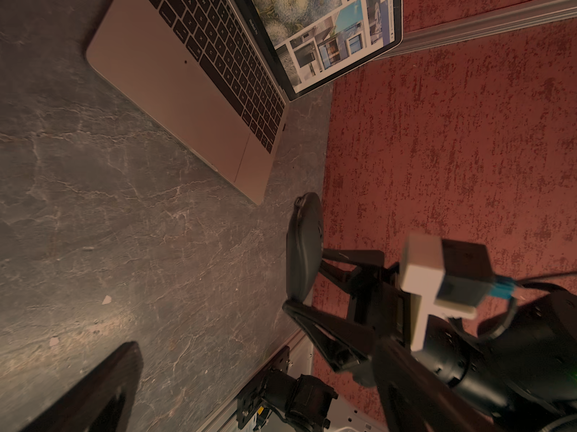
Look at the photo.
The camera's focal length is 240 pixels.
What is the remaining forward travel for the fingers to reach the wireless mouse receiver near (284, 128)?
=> About 445 millimetres.
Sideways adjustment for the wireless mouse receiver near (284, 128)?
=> 54 millimetres to the right.
